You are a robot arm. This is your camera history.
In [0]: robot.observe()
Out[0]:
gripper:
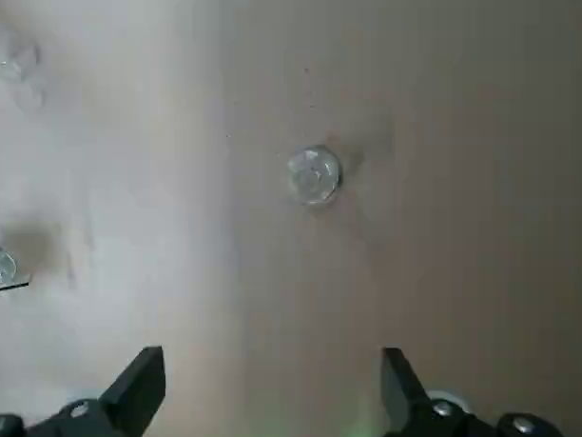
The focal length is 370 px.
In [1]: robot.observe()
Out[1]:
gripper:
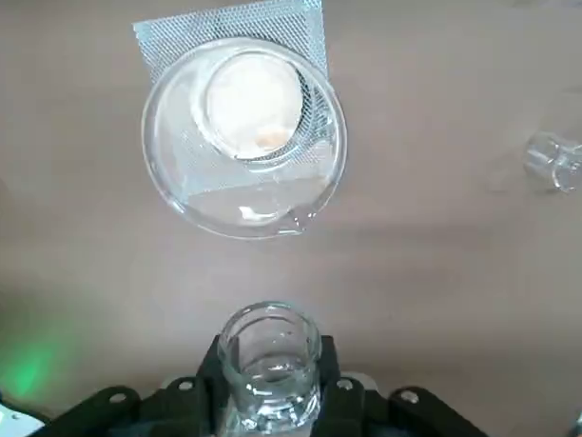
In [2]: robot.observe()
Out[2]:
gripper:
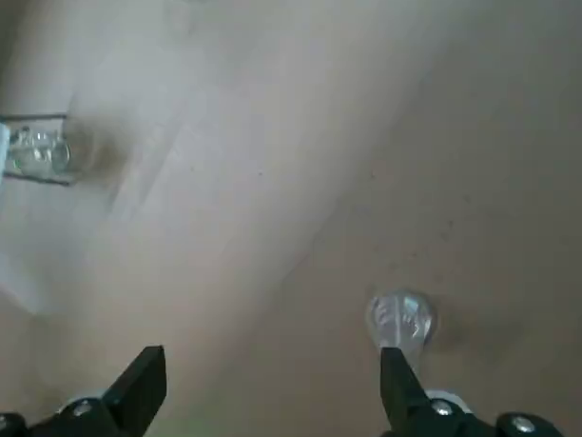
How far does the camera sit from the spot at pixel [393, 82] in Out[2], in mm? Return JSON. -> {"result_mm": 463}
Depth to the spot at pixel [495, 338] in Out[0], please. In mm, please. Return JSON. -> {"result_mm": 608}
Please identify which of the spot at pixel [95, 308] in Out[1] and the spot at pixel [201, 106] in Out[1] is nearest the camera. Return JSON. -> {"result": "spot at pixel [201, 106] in Out[1]"}
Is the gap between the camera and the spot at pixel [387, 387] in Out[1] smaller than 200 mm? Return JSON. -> {"result": false}
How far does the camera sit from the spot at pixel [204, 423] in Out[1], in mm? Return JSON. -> {"result_mm": 103}
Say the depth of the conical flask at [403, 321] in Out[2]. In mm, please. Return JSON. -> {"result_mm": 504}
